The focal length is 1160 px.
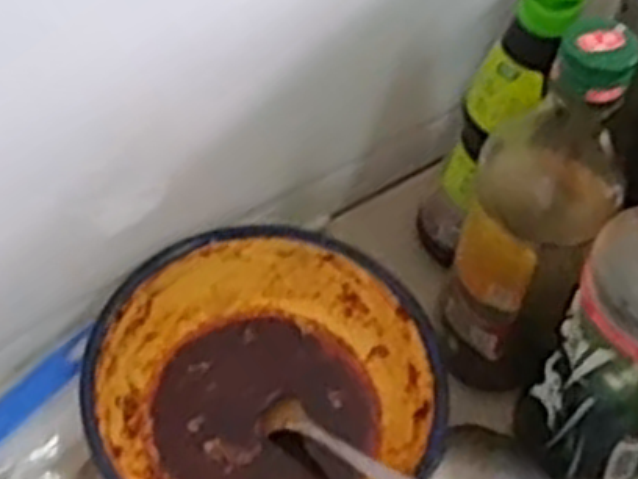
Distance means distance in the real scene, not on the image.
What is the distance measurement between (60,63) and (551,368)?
1.082 feet

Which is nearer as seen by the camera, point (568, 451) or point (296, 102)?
point (568, 451)

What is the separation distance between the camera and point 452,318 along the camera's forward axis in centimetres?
63.6

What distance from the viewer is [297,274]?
640 mm

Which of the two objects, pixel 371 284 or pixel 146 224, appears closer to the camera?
pixel 371 284

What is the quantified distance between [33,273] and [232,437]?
174 mm

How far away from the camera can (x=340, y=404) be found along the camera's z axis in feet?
2.02

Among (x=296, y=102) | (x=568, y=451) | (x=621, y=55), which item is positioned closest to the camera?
(x=621, y=55)

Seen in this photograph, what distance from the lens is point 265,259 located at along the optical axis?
639mm

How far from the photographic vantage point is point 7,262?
0.69m

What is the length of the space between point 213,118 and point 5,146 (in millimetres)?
126

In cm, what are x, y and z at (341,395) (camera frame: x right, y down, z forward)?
(1.1, 8.1, 62.0)

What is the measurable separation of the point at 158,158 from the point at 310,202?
0.10 m

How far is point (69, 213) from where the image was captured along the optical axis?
695 millimetres

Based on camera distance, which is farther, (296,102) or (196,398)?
(296,102)

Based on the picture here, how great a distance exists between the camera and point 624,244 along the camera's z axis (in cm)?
51.5

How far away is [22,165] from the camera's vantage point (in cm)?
68.5

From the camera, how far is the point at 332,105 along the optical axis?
2.196 feet

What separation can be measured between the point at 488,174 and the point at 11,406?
273 mm

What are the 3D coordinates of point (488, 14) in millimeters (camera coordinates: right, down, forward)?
(93, -125, 643)

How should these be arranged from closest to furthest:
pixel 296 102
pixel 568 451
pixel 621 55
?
pixel 621 55
pixel 568 451
pixel 296 102

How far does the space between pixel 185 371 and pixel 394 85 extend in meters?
0.20

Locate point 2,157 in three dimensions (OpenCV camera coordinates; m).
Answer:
(-0.191, -0.049, 0.684)
